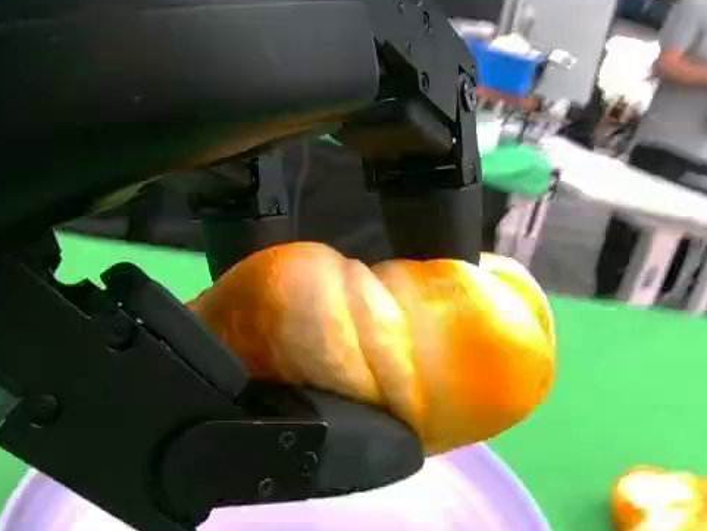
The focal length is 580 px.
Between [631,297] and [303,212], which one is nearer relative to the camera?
[303,212]

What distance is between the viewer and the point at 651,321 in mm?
563

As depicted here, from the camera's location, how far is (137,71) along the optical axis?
0.064 metres

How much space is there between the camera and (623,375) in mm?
431

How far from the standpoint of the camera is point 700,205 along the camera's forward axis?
132.1cm

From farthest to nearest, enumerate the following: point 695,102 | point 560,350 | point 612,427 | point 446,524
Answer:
1. point 695,102
2. point 560,350
3. point 612,427
4. point 446,524

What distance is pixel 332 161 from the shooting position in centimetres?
95.3

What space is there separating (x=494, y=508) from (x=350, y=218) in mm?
778

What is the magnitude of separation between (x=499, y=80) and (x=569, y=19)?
1.449 ft

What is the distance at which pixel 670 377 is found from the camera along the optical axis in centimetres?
44.4

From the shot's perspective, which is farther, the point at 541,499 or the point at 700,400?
the point at 700,400

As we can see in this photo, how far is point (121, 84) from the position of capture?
63 millimetres

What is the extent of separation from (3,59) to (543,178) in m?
1.032

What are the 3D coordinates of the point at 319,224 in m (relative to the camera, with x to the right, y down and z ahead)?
(-0.056, -0.071, 0.997)

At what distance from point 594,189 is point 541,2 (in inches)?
22.67

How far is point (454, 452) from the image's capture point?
0.274m

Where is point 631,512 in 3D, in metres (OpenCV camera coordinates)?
(0.125, 0.112, 0.251)

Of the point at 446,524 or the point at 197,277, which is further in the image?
the point at 197,277

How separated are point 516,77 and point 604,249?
1960mm

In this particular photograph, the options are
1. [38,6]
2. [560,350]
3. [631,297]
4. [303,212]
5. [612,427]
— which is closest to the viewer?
[38,6]

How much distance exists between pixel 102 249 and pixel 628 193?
42.30 inches

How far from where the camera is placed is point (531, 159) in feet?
3.328

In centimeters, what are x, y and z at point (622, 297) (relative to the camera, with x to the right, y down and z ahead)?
(62.3, 7.5, 130.3)
